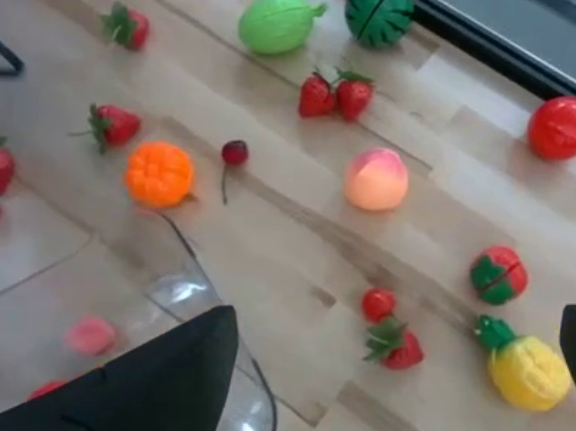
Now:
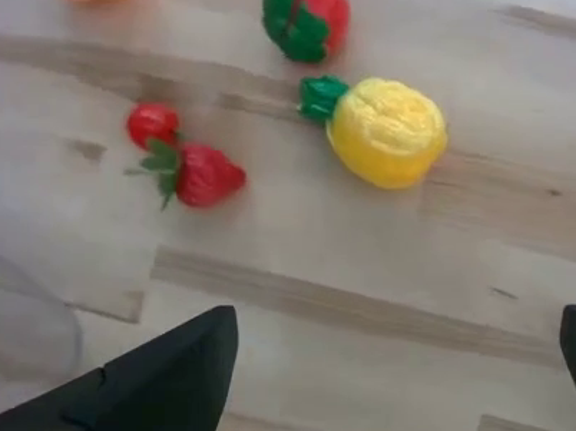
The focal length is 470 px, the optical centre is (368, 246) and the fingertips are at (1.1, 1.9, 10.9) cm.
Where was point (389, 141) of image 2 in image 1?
[537, 386]
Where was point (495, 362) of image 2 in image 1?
out of view
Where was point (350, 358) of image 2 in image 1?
out of view
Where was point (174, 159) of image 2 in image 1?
[393, 337]
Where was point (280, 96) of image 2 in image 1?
[459, 313]
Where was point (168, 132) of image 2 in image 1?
[388, 313]
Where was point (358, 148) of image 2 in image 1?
[513, 378]
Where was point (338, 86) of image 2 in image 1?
[509, 331]
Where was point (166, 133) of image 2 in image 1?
[388, 314]
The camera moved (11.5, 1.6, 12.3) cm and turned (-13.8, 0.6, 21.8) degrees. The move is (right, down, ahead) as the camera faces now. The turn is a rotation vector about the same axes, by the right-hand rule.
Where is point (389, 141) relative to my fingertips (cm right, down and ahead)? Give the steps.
In image 1: (537, 386)
Lens distortion: small
Corrected for the turn = (537, 386) rotated by (13.8, -0.6, -21.8) degrees = (545, 202)
Parallax in x = 545 - 389 = 156 px
Pixels from centre = 545 - 368 = 177 px
Depth = (focal length · move right - pixels from centre · move ahead) / parallax = (470 · 11.5 - 177 · 12.3) / 156 = (5405 - 2177.1) / 156 = 3227.9 / 156 = 20.7 cm
Right of the camera = (x - centre x) · depth / focal length = (389 - 368) · 20.7 / 470 = 0.9 cm
Down from the camera = (y - centre y) · depth / focal length = (141 - 246) · 20.7 / 470 = -4.6 cm
From the fingertips = (right, down, depth) - fingertips = (0.9, -4.6, 20.7) - (1.1, 1.9, 10.9) = (-0.2, -6.5, 9.8) cm
If I closed now, would that point be between the fingertips? no
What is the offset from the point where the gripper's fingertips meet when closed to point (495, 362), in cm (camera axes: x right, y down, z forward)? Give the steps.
In image 1: out of view, so can't triangulate
Estimated depth ≈ 24.0 cm
Right of the camera = (x - centre x) · depth / focal length = (495 - 368) · 24.0 / 470 = 6.5 cm
Down from the camera = (y - centre y) · depth / focal length = (362 - 246) · 24.0 / 470 = 5.9 cm
From the fingertips = (right, down, depth) - fingertips = (6.5, 5.9, 24.0) - (1.1, 1.9, 10.9) = (5.4, 4.0, 13.1) cm
If I closed now, would that point be between the fingertips? no
